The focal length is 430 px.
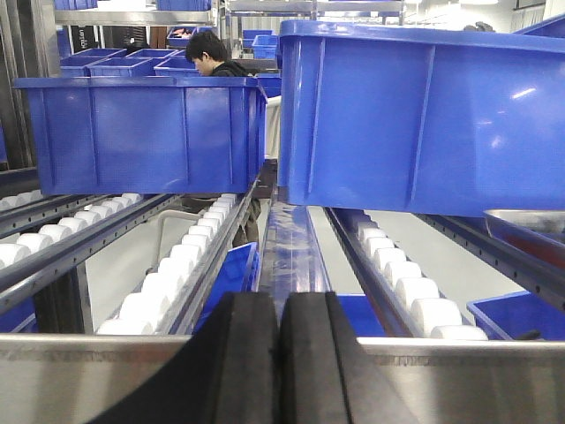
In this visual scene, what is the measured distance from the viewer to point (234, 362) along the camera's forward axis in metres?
0.078

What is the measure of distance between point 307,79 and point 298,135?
0.178ft

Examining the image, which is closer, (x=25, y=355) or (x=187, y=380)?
(x=187, y=380)

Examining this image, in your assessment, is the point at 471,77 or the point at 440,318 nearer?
the point at 440,318

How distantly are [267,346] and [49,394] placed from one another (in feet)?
0.395

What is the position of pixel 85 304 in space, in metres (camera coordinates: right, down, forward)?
(-0.327, 0.196, 0.768)

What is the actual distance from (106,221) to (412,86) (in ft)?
1.252

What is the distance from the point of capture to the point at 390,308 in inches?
11.91

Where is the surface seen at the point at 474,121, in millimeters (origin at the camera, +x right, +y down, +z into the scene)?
(198, -70, 432)

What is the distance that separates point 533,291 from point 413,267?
0.110 meters

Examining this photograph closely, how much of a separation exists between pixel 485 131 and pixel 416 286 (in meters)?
0.213

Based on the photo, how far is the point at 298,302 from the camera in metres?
0.099

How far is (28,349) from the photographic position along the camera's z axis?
0.164 m

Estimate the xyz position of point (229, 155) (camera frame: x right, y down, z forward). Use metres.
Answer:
(-0.066, -0.057, 0.665)

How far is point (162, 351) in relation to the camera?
0.541ft

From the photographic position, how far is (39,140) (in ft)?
2.138

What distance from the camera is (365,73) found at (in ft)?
1.357

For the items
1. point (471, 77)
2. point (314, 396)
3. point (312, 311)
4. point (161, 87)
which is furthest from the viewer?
point (161, 87)

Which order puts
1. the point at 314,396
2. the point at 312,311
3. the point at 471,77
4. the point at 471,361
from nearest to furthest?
the point at 314,396
the point at 312,311
the point at 471,361
the point at 471,77

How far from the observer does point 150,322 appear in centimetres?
26.2

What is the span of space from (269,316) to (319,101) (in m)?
0.347

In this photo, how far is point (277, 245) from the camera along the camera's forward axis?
364mm

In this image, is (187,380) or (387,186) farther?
(387,186)
